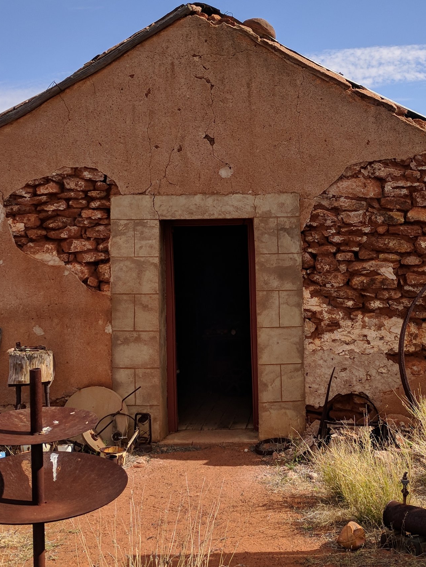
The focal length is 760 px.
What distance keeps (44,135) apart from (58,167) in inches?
14.5

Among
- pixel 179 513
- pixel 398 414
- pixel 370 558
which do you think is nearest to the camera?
pixel 370 558

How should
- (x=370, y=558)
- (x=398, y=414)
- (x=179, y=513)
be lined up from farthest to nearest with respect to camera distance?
1. (x=398, y=414)
2. (x=179, y=513)
3. (x=370, y=558)

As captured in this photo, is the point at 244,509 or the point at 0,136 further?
the point at 0,136

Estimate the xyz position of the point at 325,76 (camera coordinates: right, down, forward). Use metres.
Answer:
(1.16, -2.15, 7.70)

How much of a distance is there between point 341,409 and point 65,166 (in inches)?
151

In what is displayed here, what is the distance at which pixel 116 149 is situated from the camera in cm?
800

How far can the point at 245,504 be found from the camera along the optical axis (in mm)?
6199

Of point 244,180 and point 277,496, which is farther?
point 244,180

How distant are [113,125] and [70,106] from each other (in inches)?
19.9

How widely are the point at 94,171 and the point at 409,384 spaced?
155 inches

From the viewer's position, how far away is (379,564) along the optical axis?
15.7 feet

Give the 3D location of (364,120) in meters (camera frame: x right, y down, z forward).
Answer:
(1.57, -1.69, 7.69)

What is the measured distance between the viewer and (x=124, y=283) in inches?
314

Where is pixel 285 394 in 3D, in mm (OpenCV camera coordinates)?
(748, 1133, 7849)

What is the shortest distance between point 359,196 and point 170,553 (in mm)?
4164

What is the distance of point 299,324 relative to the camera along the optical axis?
7802 millimetres

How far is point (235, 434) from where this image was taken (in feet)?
27.2

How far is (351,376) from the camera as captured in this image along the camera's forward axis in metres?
7.79

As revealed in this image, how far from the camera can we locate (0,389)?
26.7 feet

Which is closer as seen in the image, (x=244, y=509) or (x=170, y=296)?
(x=244, y=509)

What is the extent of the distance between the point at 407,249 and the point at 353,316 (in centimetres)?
89

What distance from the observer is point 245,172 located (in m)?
7.85
